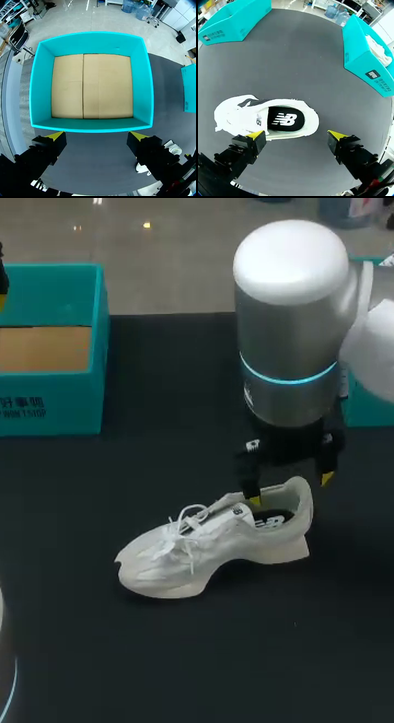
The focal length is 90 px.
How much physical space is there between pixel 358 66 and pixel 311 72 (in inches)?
6.96

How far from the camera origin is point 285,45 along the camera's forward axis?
0.262 metres

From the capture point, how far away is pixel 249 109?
0.151 m

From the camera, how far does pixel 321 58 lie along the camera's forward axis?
10.71 inches

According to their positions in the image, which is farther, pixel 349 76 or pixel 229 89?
pixel 349 76

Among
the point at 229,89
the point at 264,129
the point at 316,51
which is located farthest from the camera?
the point at 316,51

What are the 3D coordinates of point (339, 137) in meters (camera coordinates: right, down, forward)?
(0.049, 0.044, 0.081)

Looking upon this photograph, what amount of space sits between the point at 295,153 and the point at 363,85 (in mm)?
385

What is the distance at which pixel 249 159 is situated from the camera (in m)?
0.060

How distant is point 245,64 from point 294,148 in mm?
314

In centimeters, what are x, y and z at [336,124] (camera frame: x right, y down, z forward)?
(13.7, 8.8, 25.6)

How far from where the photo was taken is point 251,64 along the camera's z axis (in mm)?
242

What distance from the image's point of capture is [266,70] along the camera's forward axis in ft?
0.808

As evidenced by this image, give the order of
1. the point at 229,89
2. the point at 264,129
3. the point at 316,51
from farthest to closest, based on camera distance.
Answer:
the point at 316,51, the point at 229,89, the point at 264,129

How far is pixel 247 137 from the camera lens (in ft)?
0.247

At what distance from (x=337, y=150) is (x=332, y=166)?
294 mm

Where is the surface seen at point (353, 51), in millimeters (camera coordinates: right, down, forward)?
(201, -166, 217)

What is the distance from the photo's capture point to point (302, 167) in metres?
0.228

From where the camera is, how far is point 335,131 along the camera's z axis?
0.254 m

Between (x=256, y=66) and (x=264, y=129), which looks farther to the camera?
(x=256, y=66)

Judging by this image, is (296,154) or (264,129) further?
(296,154)

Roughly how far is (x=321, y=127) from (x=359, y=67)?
9.87 inches

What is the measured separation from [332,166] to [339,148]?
11.81 inches
